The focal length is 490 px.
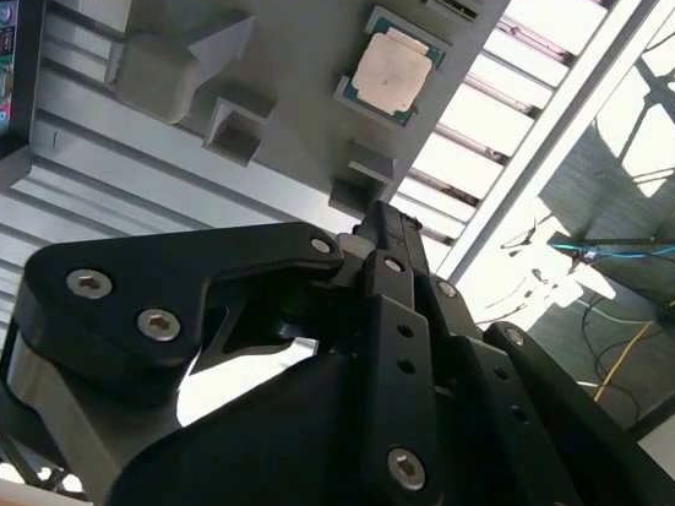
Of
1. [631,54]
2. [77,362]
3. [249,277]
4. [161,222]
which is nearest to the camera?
[77,362]

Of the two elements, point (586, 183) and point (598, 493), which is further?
point (586, 183)

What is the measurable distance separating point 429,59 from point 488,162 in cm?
9.5

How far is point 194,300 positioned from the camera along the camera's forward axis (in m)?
0.080

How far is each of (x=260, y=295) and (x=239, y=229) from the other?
1.5cm

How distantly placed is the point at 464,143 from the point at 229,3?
18.9 centimetres

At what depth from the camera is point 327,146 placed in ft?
1.181

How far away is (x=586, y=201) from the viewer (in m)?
1.258

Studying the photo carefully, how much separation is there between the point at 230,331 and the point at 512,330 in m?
0.068

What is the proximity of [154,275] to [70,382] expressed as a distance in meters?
0.020

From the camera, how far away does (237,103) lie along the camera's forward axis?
1.028 feet

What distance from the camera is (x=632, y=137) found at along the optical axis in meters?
1.161

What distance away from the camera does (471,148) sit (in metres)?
0.360

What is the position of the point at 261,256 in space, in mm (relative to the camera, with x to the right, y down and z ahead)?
(-15, 1, 99)

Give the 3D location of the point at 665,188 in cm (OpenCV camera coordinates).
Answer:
(85.1, -16.8, 121.3)

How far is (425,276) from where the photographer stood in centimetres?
12.8

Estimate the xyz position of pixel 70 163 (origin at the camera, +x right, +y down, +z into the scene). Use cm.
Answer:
(-21.2, -7.1, 39.1)

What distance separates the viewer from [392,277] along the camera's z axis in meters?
0.115

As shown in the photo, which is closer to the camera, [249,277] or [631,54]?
[249,277]

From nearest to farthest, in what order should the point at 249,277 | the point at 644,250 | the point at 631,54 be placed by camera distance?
1. the point at 249,277
2. the point at 631,54
3. the point at 644,250

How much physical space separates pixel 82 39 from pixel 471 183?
0.977ft

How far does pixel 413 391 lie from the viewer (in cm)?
7.7
